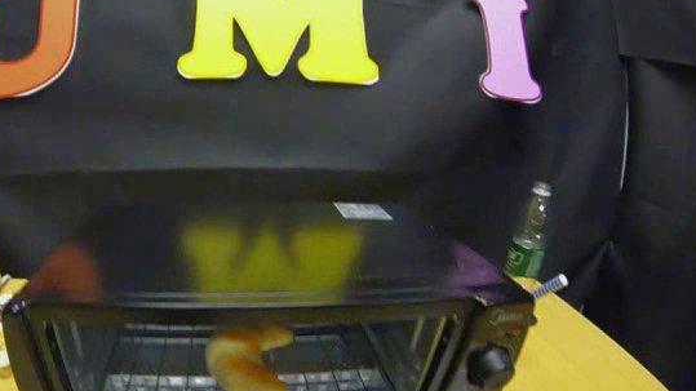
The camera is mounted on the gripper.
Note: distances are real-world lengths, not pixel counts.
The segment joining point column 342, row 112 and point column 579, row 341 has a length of 57.0 centimetres.
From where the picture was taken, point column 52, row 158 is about 56.6 centimetres away.
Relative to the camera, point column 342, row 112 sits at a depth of 70.9 centimetres.
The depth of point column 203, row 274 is 22.8 centimetres.
